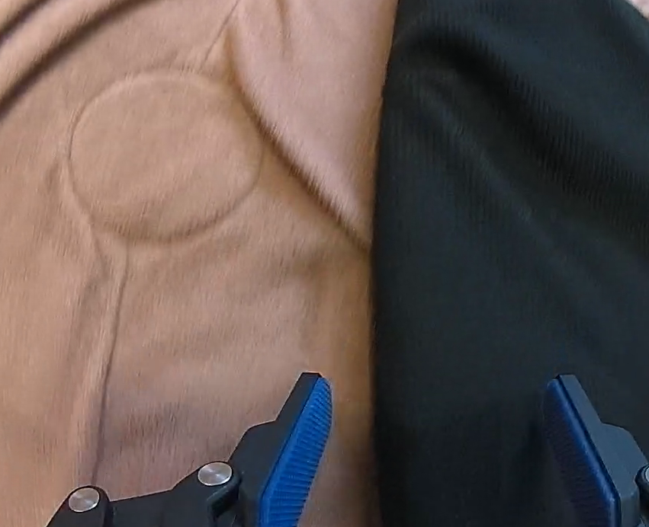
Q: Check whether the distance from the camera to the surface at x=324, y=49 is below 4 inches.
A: nope
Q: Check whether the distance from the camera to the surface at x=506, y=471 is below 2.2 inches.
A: nope
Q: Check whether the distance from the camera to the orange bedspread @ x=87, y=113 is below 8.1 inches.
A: yep
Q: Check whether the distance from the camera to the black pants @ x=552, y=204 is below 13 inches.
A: yep
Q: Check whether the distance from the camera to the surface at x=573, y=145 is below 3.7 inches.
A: nope
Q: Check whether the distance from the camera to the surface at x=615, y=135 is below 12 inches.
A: yep
